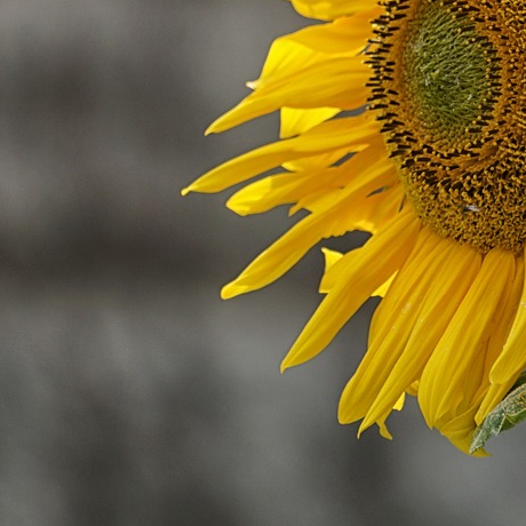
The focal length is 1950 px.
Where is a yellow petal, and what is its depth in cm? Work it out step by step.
Pixel: (408, 327)
Edges: (360, 428), (454, 242)
Size in pixels = sqrt((454 - 360)^2 + (428 - 242)^2) = 208 px
True size: about 6.0 cm
Depth = focal length * true size / size in pixels = 1950 * 6.0 / 208 = 56.2 cm
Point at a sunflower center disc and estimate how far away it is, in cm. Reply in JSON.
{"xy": [487, 78], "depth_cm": 56.5}
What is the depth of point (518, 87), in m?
0.553
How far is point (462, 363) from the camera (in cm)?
53.9
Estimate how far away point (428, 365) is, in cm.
54.3
